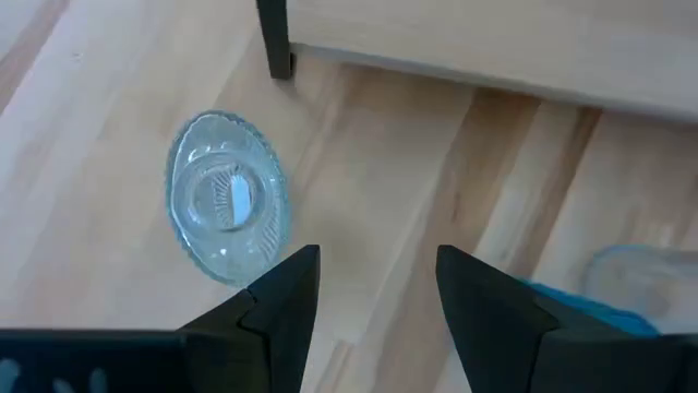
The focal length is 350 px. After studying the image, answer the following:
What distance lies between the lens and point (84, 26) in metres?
0.185

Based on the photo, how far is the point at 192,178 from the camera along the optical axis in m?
0.127

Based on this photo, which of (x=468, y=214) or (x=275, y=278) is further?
(x=468, y=214)

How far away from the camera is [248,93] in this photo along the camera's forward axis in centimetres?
19.9

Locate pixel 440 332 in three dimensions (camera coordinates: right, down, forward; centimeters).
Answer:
(5.5, 8.2, 21.7)

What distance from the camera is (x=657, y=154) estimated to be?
247 millimetres

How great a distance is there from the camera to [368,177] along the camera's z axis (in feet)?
0.692

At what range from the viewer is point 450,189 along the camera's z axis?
0.220m

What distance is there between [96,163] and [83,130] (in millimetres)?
18

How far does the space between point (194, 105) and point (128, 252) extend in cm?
8.7

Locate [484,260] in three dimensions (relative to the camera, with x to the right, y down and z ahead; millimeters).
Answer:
(85, 39, 223)

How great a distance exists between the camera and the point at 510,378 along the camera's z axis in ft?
0.222

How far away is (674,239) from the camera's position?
0.249 metres

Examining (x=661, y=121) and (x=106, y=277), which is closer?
(x=106, y=277)

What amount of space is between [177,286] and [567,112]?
0.266 m

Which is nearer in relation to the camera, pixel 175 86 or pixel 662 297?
pixel 175 86

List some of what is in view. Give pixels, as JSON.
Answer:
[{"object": "clear vase", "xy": [228, 212]}]

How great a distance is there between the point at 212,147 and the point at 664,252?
0.303 metres
